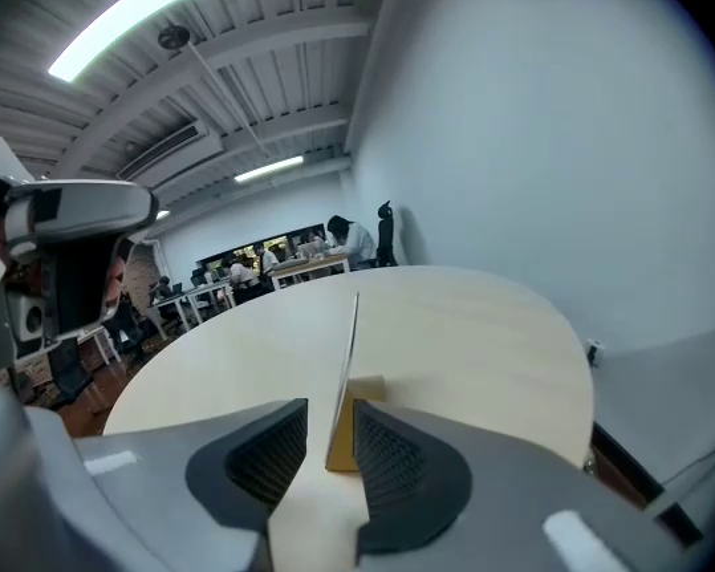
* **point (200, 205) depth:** 3.28 metres
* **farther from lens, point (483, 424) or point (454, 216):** Point (454, 216)
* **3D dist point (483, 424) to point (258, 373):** 0.32 metres
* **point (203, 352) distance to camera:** 0.38 metres
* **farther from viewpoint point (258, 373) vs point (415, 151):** Point (415, 151)
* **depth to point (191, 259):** 3.58 metres
